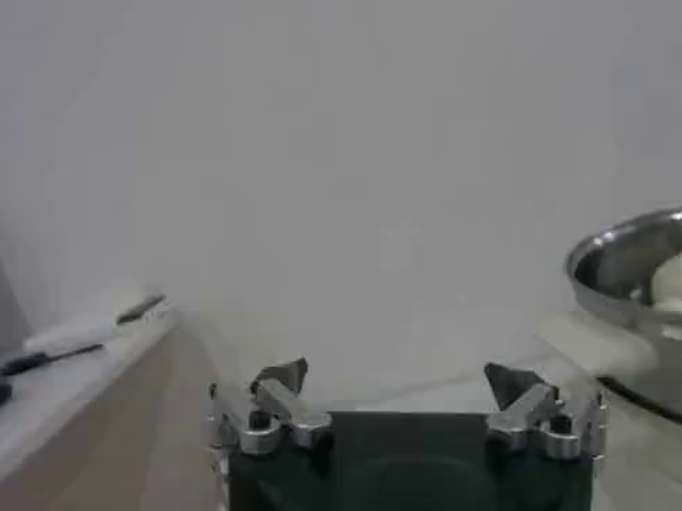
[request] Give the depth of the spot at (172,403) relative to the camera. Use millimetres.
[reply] 724 millimetres
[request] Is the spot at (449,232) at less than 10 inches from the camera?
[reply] no
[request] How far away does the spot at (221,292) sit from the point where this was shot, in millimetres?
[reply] 677 millimetres
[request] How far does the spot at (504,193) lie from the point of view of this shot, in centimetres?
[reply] 60.7 centimetres
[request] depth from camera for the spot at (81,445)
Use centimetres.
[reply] 75.3 centimetres
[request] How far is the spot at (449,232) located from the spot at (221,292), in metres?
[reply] 0.337 metres
